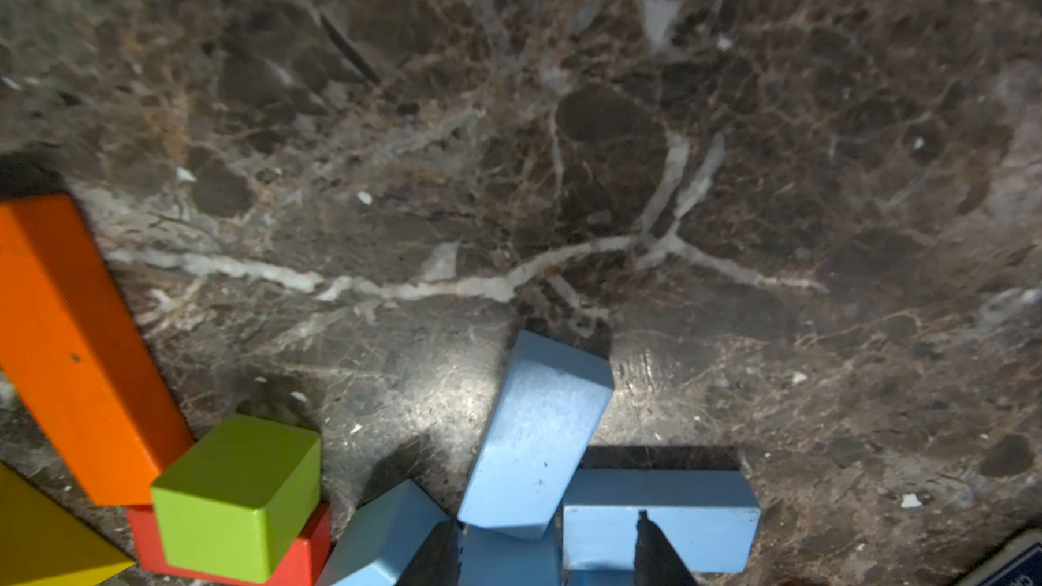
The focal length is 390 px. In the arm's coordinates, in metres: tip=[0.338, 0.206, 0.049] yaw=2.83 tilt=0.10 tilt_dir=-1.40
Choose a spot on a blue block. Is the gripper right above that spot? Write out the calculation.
Blue block: pixel (557, 394)
Going straight down, the gripper lands at: (548, 470)
Gap right in the picture: about 0.002 m
Gap up in the picture: about 0.026 m
Picture right, in the arm's axes = (cos(yaw), sin(yaw)) = (cos(2.83), sin(2.83)) = (-0.952, 0.307)
Picture up, in the arm's axes = (-sin(yaw), cos(yaw)) = (-0.307, -0.952)
Move = gap right * picture right + gap up * picture up = 0.002 * (-0.952, 0.307) + 0.026 * (-0.307, -0.952) = (-0.010, -0.024) m
New position = tip + move = (0.338, 0.206) + (-0.010, -0.024) = (0.328, 0.182) m
Distance to move = sqrt((-0.010)^2 + (-0.024)^2) = 0.026 m
Lined up (within 0.02 m)? 0.026 >= 0.02, so no
